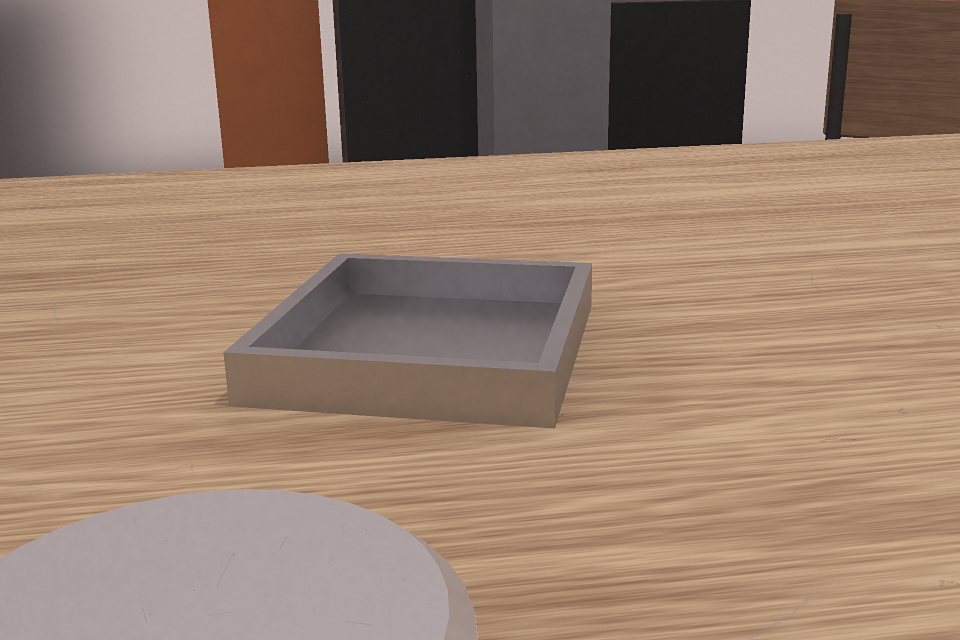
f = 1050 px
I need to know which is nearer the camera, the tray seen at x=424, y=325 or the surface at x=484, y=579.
It looks like the surface at x=484, y=579 is nearer.
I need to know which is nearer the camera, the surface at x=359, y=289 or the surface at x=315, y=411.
It looks like the surface at x=315, y=411 is nearer.
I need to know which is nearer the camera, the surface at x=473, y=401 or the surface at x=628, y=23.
It looks like the surface at x=473, y=401 is nearer.
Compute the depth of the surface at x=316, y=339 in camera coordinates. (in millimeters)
Roughly 355 mm.
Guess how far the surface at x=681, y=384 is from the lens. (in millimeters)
Roughly 321 mm from the viewpoint.
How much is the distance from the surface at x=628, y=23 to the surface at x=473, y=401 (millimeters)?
Close to 3135 mm.
